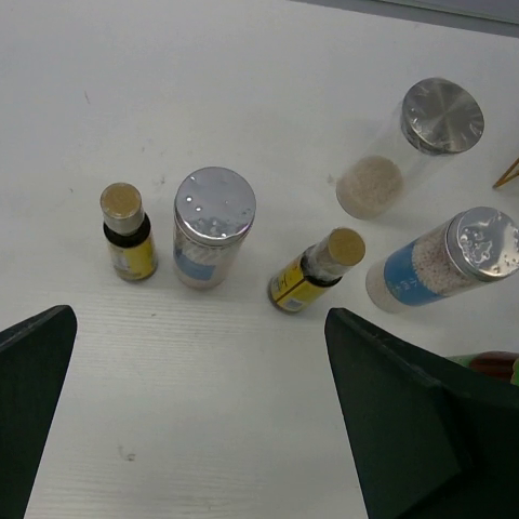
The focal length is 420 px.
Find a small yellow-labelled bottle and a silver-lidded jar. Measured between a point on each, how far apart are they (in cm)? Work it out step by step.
Small yellow-labelled bottle: pixel (125, 221), depth ≈ 28.4 cm
Silver-lidded jar: pixel (214, 199), depth ≈ 29.2 cm
Difference across the image ≈ 6.2 cm
Depth difference = 29.2 - 28.4 = 0.8 cm
Total distance = √(difference across the image² + depth difference²) = √(6.2² + 0.8²) = 6.3 cm
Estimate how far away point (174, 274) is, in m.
0.426
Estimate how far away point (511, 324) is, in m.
0.453
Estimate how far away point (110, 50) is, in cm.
49.3
